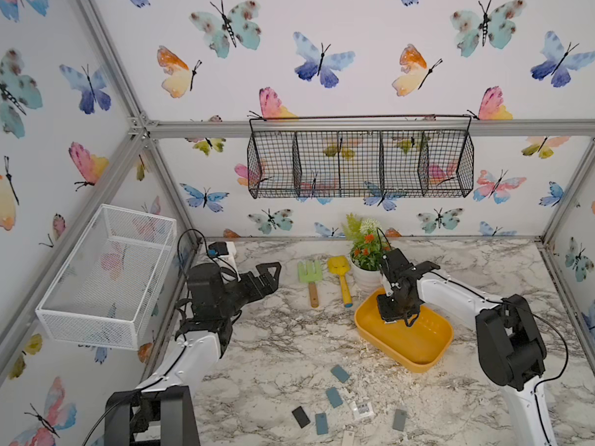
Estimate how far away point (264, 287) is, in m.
0.798
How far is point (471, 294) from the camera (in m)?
0.652
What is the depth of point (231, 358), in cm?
96.6
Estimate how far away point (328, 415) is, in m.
0.871
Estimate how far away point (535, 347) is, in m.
0.608
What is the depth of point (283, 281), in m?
1.129
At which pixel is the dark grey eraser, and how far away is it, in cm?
(300, 416), 86.8 cm
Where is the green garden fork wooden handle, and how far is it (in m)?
(310, 273), 1.146 m
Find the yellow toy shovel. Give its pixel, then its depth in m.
(339, 265), 1.136 m
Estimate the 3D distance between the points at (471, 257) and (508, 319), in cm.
58.8
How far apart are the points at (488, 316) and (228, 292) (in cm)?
49.8
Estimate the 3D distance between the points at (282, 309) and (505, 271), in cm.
68.8
